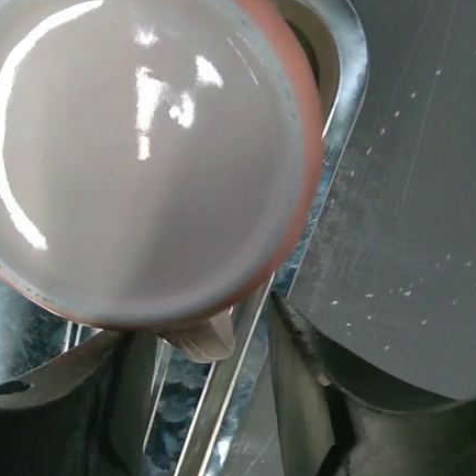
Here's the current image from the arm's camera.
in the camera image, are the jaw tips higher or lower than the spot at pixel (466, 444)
higher
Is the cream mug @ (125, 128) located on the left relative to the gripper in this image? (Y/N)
Y
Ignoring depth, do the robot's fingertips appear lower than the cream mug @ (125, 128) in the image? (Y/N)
Y
